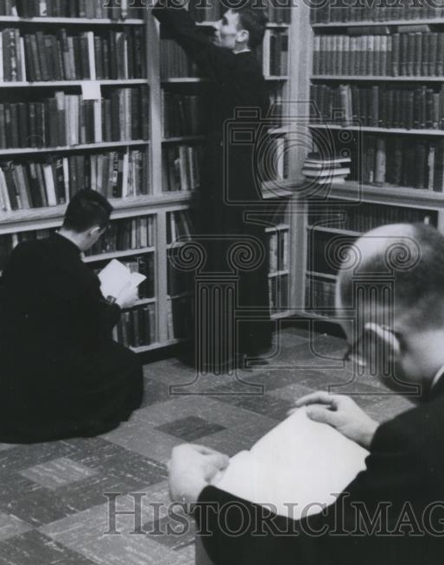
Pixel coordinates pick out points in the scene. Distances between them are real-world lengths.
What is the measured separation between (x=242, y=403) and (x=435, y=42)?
202 centimetres

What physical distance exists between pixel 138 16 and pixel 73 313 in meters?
1.51

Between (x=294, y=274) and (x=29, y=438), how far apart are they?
6.70 ft

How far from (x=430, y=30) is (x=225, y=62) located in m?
1.06

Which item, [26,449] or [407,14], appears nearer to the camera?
[26,449]

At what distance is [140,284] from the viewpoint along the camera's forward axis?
4.85m

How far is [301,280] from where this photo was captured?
5438 mm

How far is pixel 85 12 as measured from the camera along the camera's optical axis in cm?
428

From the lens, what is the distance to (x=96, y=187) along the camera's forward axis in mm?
4521

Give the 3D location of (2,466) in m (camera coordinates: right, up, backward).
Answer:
(-0.89, -0.75, -3.77)

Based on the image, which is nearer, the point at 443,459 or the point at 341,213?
the point at 443,459

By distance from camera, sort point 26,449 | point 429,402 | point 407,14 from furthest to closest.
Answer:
point 407,14
point 26,449
point 429,402

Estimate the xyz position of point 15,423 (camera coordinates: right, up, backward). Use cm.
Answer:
(-89, -61, -402)

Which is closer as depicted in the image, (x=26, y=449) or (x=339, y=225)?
(x=26, y=449)

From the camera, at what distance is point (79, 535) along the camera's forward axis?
3262mm

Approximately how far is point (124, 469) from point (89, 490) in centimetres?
21

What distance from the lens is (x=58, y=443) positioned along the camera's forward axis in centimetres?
398

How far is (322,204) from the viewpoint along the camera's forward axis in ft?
17.3

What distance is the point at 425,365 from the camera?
2170 millimetres

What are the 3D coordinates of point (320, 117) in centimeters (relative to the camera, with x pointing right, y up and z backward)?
(56, 93, -525)

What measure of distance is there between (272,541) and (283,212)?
10.9ft

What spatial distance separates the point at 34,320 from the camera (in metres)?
4.04

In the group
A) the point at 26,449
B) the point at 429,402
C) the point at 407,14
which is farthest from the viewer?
the point at 407,14
